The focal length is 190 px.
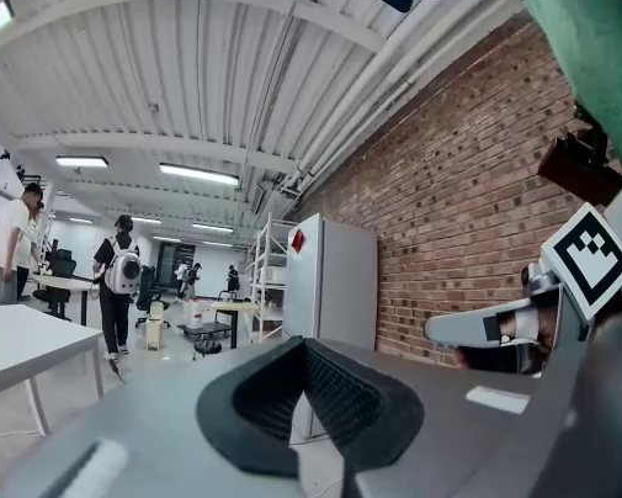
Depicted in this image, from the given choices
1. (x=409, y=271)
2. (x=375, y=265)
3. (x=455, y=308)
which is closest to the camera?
(x=455, y=308)

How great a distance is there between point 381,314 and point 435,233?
2.279ft

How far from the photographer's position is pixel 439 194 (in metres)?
1.010

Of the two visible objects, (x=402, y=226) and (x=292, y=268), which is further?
(x=292, y=268)

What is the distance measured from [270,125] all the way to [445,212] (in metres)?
2.094

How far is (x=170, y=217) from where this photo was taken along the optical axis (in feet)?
13.309

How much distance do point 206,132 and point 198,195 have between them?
2.112 metres

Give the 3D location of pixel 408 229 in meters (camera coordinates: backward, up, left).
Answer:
(-1.211, 0.132, -0.673)

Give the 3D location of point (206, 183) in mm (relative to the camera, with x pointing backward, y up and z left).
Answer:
(-3283, 1337, 2088)

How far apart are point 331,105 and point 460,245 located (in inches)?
71.69

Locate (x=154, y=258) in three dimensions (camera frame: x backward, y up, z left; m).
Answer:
(-4.136, -0.258, 4.298)

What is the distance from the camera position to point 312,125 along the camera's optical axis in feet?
6.537

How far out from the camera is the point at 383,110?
1.319 metres

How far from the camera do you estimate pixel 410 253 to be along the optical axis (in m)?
1.175

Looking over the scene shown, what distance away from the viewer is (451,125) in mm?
906

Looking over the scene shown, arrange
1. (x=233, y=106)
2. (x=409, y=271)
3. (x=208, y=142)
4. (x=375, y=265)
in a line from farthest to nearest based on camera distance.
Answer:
(x=208, y=142), (x=233, y=106), (x=375, y=265), (x=409, y=271)

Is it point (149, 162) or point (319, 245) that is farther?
point (149, 162)

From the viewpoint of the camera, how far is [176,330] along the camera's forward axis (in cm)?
270.2

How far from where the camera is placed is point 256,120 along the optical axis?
1848 millimetres

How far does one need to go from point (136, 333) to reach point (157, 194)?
119.72 inches

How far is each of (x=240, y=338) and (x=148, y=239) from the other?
12.400 ft

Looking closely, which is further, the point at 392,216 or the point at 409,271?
the point at 392,216

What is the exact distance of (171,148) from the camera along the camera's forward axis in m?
1.974
